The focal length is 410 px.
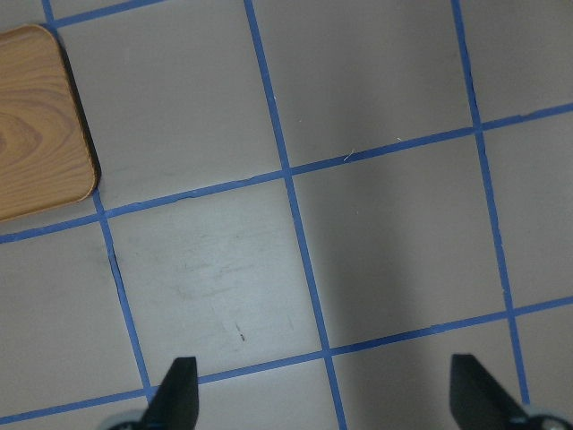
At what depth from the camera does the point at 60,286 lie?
0.54 metres

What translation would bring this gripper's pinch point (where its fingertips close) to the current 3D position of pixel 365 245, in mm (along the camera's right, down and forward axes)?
(84, -18, 364)

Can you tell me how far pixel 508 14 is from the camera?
1.629 feet

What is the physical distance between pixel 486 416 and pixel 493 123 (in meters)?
0.47

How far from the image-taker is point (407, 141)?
0.51 metres

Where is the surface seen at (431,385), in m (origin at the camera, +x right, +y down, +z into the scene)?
(0.184, 0.224, 0.541)

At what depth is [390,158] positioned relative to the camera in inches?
20.24

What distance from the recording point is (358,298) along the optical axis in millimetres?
531

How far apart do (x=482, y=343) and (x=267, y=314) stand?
28.0cm

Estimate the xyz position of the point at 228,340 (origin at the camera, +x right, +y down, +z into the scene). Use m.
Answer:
(-0.080, 0.165, 0.539)

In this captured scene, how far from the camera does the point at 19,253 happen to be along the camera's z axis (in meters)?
0.53

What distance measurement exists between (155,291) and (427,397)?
0.38 metres

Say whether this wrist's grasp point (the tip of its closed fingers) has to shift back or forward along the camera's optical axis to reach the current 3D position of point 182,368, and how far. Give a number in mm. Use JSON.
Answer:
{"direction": "back", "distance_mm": 25}

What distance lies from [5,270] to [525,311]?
0.67 metres

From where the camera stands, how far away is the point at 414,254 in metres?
0.53

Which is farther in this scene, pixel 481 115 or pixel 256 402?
pixel 256 402

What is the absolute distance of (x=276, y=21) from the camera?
1.644ft

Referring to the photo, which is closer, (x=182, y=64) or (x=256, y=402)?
(x=182, y=64)

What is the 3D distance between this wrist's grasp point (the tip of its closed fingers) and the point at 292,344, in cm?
39.4

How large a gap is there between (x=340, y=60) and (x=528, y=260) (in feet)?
1.13

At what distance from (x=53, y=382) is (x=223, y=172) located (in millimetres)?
360

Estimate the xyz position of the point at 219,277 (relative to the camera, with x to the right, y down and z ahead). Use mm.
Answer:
(-91, 81, 531)

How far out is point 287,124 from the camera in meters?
0.51

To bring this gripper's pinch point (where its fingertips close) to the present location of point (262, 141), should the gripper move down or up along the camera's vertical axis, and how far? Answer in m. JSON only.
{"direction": "up", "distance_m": 0.149}

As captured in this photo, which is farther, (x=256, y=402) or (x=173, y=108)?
(x=256, y=402)
